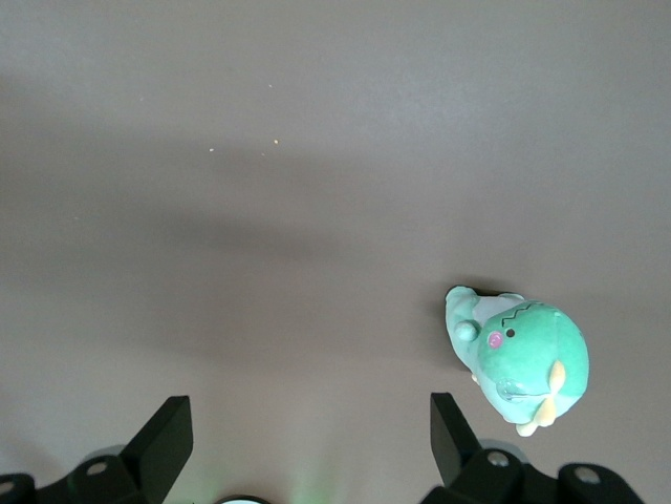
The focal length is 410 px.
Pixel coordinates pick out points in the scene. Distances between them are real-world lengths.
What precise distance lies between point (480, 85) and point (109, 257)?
51.6cm

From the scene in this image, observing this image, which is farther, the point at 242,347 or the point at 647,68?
the point at 242,347

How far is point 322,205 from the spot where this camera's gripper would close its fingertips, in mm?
366

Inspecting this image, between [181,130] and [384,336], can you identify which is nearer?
[181,130]

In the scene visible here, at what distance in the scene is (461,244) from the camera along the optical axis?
1.694 feet

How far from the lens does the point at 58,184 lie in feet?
1.687

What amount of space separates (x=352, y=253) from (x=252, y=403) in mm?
278

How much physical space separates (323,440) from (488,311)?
0.333 m

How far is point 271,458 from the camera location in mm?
632

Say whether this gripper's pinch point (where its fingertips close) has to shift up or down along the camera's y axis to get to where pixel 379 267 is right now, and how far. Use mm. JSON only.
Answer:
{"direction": "up", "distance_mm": 42}

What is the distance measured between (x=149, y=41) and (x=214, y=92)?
9.0cm

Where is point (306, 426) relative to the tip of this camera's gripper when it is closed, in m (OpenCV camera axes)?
(-0.037, 0.202, 0.447)

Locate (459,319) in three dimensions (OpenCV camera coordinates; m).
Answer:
(0.143, 0.078, 0.477)

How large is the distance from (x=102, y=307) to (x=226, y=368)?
0.194m

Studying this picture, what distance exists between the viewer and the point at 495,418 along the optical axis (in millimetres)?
594

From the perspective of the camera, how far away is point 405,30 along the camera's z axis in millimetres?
447

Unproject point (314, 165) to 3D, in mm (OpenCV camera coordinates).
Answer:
(-29, -107, 495)

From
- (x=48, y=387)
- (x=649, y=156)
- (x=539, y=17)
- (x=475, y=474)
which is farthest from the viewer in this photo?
(x=48, y=387)

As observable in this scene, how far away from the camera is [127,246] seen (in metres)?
0.535

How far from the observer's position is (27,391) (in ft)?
2.009

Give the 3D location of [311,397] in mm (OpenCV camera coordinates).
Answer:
(-39, 211, 595)

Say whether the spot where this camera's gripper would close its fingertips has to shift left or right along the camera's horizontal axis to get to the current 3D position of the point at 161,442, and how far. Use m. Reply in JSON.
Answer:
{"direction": "left", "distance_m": 0.044}

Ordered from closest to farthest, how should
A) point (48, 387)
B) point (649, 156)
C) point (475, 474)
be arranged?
point (475, 474)
point (649, 156)
point (48, 387)

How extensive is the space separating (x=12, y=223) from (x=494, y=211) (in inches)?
24.67

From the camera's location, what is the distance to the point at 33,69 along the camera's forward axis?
18.65 inches

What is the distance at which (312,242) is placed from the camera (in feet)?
1.718

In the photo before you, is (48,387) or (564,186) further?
(48,387)
